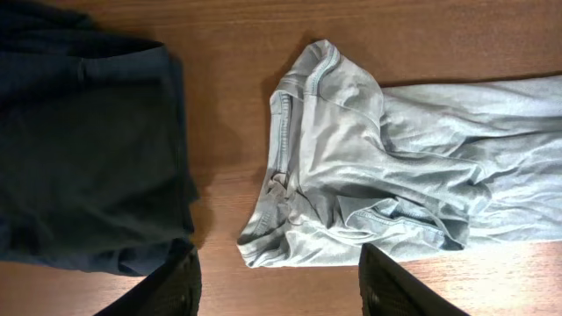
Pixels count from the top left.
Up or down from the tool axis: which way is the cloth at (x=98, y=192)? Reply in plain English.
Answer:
The gripper should go down.
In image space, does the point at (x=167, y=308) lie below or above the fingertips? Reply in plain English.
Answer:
The point at (x=167, y=308) appears below the fingertips in the photo.
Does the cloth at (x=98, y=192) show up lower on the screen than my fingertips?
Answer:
No.
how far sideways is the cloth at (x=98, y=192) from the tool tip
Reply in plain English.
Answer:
About 6.3 in to the left, I think.
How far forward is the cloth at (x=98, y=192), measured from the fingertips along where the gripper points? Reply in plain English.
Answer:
5.4 in from the fingertips.
